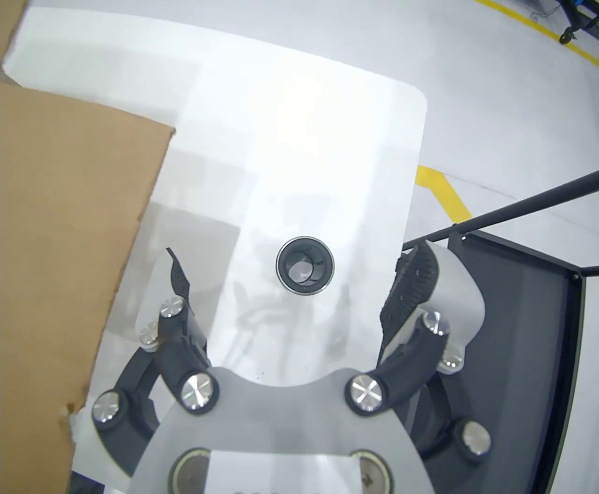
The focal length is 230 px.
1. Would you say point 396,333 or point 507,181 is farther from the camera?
My answer is point 507,181.
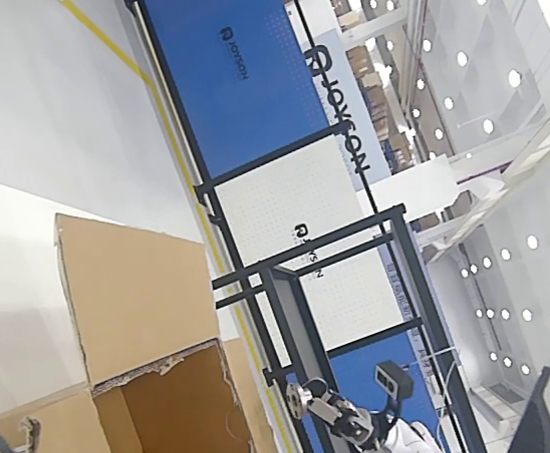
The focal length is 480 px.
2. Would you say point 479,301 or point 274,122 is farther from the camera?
My answer is point 479,301.
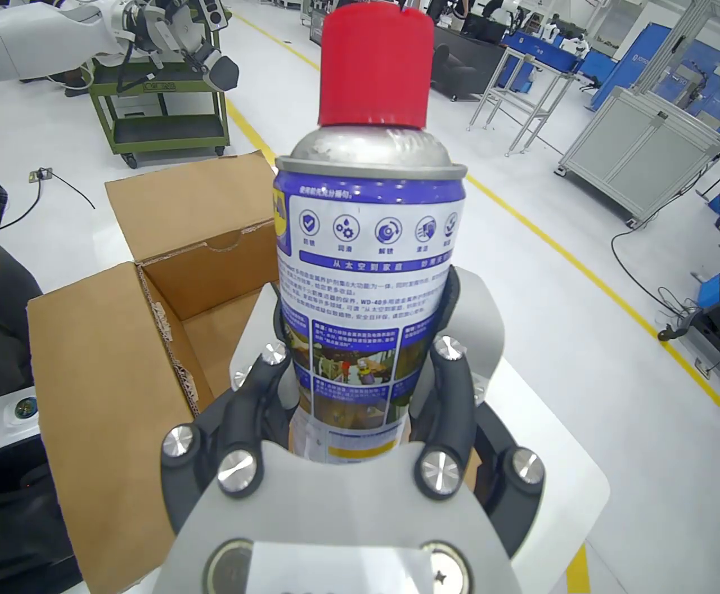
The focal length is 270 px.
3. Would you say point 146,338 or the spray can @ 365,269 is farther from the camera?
My answer is point 146,338.
